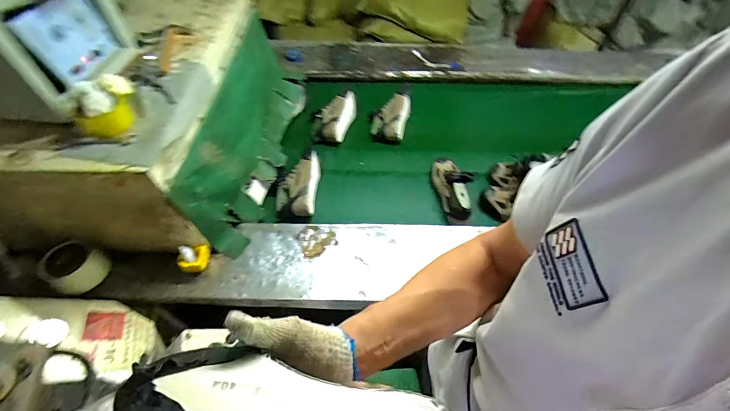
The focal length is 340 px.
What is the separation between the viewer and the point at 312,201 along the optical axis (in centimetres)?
102.7

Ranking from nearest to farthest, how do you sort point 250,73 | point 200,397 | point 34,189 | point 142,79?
point 200,397 → point 34,189 → point 142,79 → point 250,73

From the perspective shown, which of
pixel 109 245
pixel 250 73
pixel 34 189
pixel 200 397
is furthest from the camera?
pixel 250 73

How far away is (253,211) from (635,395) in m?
0.966

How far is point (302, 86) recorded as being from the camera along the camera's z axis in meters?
1.344

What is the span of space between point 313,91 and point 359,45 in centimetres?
33.1

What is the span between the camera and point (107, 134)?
0.719 meters

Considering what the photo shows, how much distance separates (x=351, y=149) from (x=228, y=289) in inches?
25.08

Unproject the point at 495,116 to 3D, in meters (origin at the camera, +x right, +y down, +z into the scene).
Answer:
(0.575, -0.391, 1.475)

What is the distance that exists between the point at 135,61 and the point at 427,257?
90.6 cm

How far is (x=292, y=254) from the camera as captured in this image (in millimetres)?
935

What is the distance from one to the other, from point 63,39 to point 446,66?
124.2cm

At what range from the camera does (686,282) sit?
0.183 metres

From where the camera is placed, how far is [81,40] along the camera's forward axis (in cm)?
76.7

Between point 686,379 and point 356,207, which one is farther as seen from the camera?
point 356,207

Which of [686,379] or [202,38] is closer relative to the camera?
[686,379]

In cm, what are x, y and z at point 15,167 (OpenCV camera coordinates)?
(-69.1, -7.4, 66.4)

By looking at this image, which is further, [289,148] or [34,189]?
[289,148]

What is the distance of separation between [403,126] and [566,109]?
0.774 m

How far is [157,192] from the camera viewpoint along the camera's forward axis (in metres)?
0.711

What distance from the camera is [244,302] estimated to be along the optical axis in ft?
2.874

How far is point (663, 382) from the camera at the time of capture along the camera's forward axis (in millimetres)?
178

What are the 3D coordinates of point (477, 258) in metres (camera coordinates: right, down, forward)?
(0.138, 0.065, 0.412)
